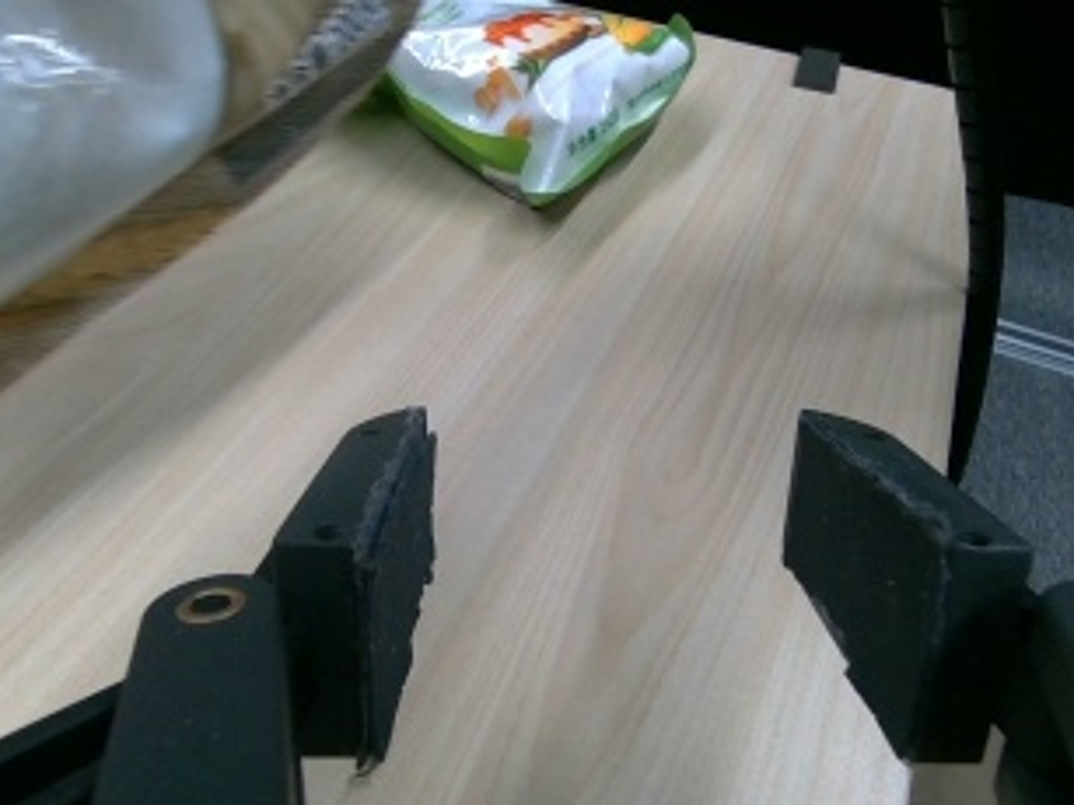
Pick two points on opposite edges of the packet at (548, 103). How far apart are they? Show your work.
Real span ~ 10.7 cm
Edges: (388, 86), (656, 116)
Span in the image = sqrt((656 - 388)**2 + (116 - 86)**2) = 270 px
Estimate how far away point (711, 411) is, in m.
0.228
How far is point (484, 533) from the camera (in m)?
0.195
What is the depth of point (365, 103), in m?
0.346
